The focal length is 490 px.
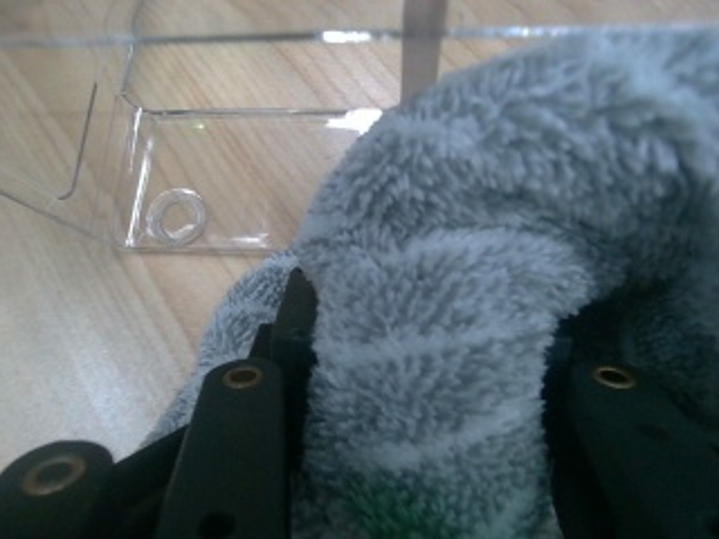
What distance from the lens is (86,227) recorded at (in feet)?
0.446

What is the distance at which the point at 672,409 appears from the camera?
0.063m

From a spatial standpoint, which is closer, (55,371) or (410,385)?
(410,385)

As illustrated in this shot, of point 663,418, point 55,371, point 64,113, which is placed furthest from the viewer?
point 64,113

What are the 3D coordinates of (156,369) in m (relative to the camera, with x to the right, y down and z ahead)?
(-0.052, 0.026, 0.124)

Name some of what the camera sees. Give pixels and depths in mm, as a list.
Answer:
- grey fluffy cloth [506, 279]: 68 mm

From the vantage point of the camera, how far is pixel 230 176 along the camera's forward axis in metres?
0.137

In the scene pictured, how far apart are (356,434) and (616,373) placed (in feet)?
0.128

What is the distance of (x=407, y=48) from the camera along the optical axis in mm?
144

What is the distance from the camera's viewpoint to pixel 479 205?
70 millimetres

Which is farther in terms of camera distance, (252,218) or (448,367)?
(252,218)

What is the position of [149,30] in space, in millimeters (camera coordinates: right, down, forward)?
(-66, -76, 153)

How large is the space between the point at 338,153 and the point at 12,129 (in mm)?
101

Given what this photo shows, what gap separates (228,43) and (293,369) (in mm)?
116

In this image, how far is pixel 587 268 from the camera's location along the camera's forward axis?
0.071 metres

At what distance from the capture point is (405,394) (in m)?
0.069

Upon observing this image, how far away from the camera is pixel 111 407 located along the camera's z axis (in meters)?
0.122

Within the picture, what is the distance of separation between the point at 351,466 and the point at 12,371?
0.106m
